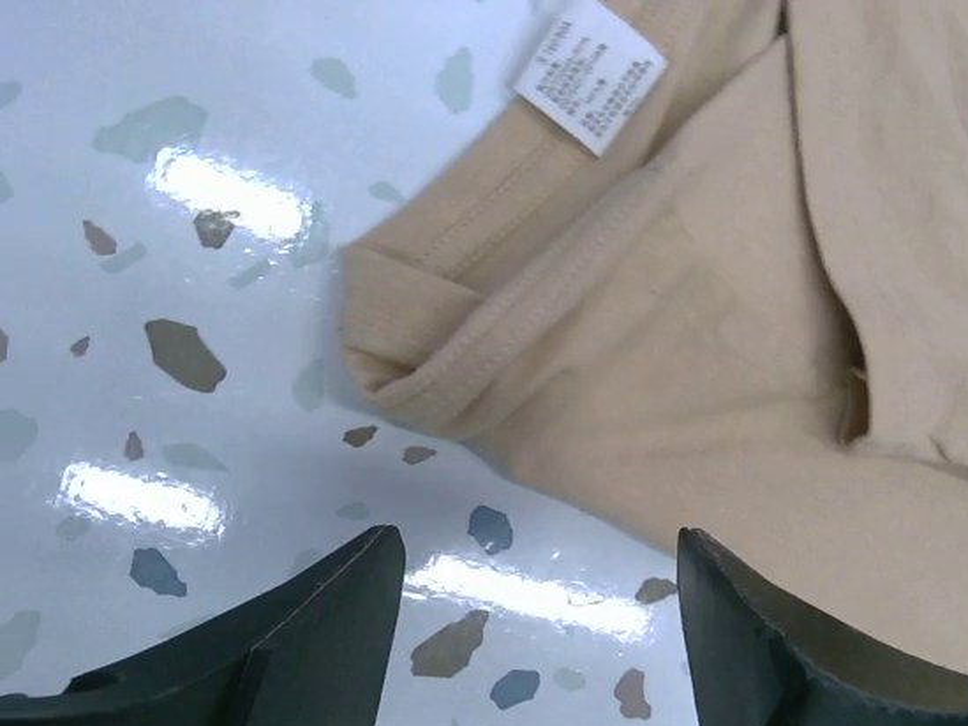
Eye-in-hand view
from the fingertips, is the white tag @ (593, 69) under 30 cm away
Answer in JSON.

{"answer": true}

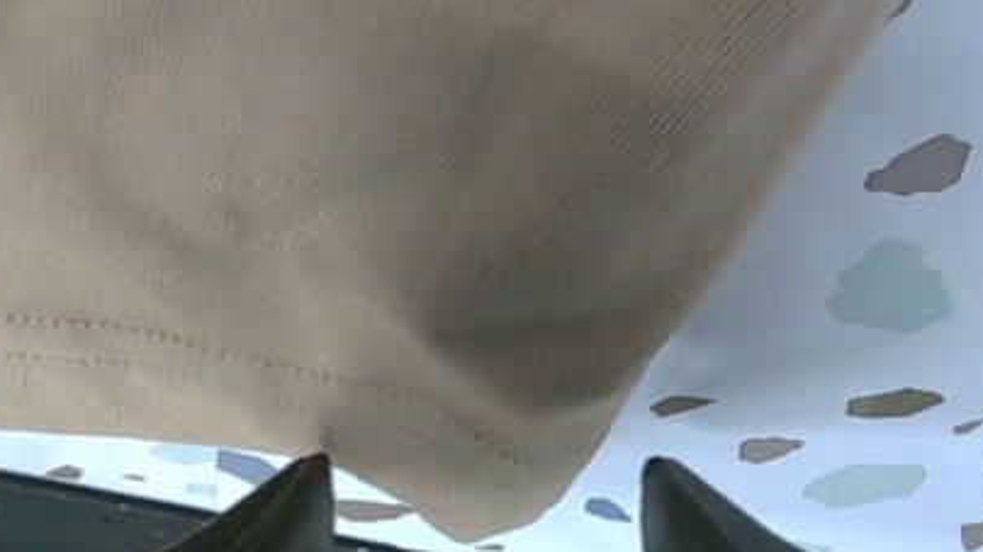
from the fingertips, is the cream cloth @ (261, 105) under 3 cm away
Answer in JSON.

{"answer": false}

